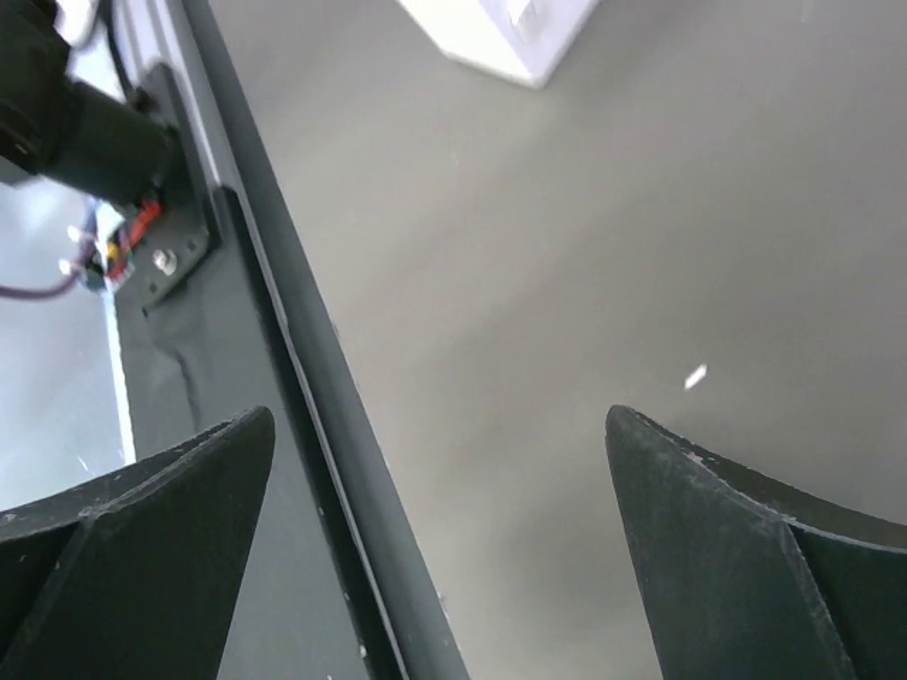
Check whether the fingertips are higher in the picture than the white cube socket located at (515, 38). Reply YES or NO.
NO.
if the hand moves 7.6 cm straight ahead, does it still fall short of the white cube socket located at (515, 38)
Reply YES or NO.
YES.
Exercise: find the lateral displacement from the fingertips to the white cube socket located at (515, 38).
Right by 1.1 in.
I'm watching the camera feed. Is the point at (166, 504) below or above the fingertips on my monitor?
Below.
